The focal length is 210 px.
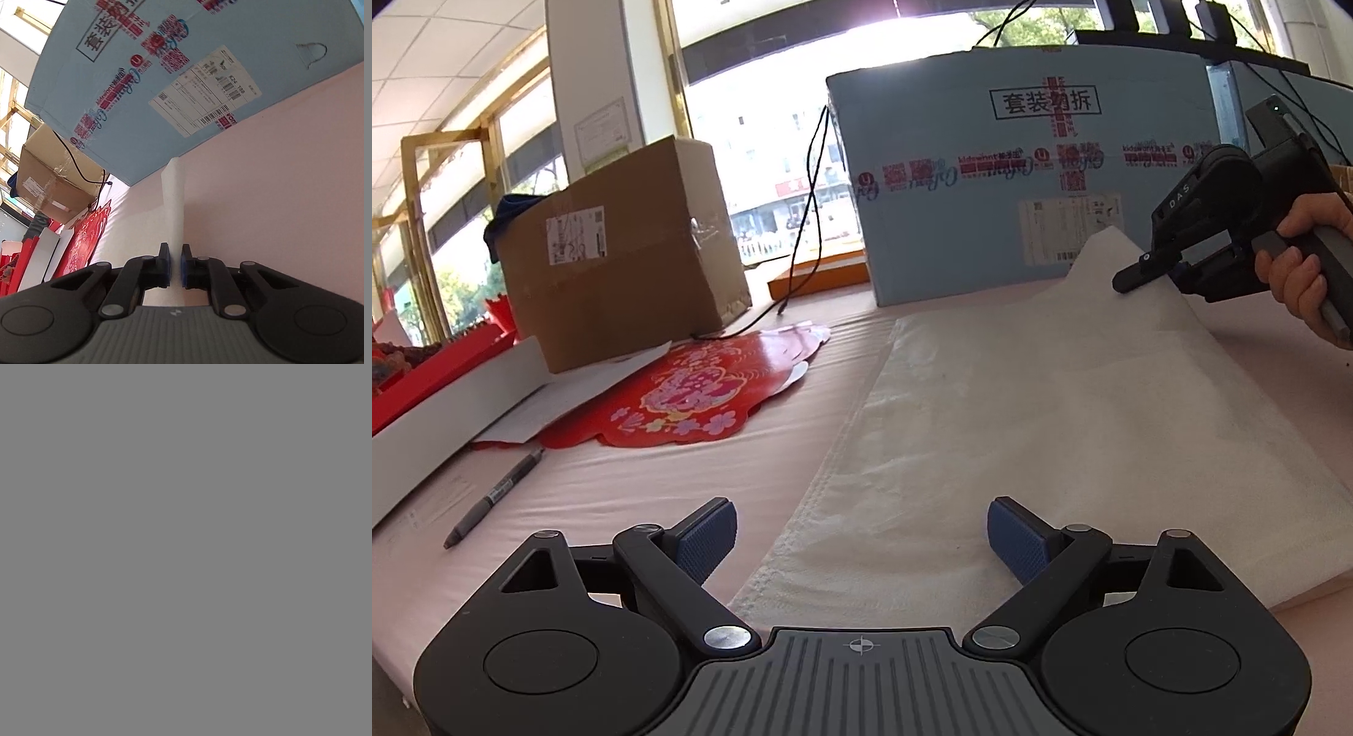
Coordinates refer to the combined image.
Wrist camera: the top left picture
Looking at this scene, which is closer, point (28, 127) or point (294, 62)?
point (294, 62)

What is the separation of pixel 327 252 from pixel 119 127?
0.271 meters

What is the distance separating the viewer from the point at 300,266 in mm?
93

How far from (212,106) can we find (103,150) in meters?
0.182

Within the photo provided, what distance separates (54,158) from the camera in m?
0.542

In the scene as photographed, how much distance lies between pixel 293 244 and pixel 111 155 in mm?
283

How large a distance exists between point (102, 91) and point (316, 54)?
0.245m

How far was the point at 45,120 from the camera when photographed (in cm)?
27.7

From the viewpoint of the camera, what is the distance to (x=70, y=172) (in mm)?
572

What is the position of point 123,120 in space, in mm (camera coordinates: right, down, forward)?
(-78, -82, 262)

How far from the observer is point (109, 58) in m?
0.198

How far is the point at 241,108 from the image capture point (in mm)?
215

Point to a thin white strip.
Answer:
[174,201]

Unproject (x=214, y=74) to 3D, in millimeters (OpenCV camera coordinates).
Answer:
(34, -112, 196)

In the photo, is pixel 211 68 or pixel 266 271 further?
pixel 211 68

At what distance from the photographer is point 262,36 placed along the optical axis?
152 mm

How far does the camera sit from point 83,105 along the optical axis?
251 mm

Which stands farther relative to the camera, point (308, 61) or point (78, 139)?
point (78, 139)
